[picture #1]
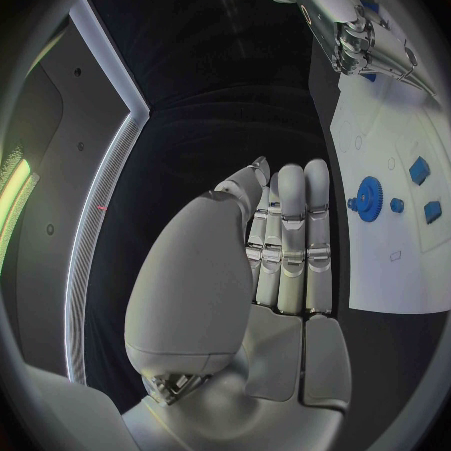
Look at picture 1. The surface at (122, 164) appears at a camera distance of 1212 millimetres.
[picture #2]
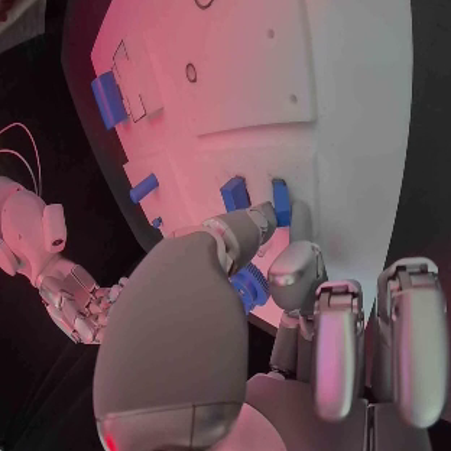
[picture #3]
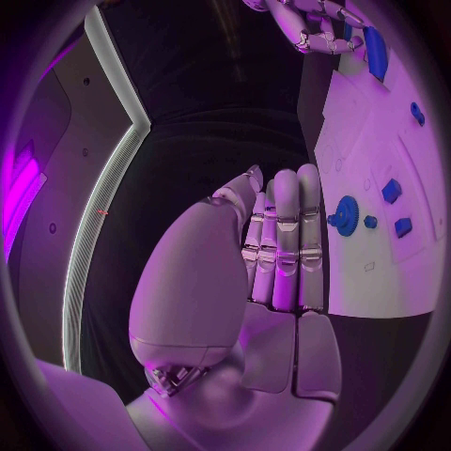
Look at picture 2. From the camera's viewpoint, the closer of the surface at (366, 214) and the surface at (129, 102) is the surface at (366, 214).
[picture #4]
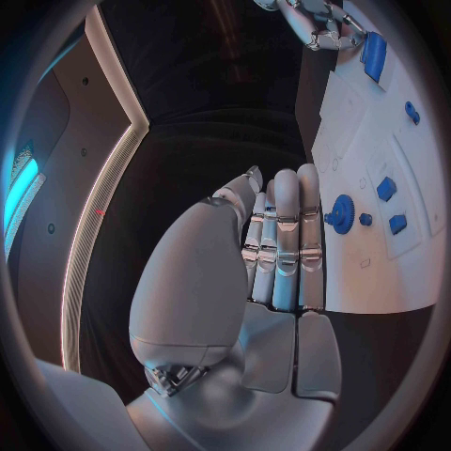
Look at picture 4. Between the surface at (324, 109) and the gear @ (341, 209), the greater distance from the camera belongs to the surface at (324, 109).
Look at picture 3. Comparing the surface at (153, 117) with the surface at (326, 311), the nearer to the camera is the surface at (326, 311).
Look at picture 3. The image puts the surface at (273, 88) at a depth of 686 millimetres.
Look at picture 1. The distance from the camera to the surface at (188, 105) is 1055 millimetres.
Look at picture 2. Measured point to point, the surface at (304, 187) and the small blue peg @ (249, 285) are 127 millimetres apart.
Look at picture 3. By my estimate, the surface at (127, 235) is 901 millimetres from the camera.
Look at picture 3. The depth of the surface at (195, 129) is 1006 millimetres.
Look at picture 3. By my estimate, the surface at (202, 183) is 815 millimetres from the camera.
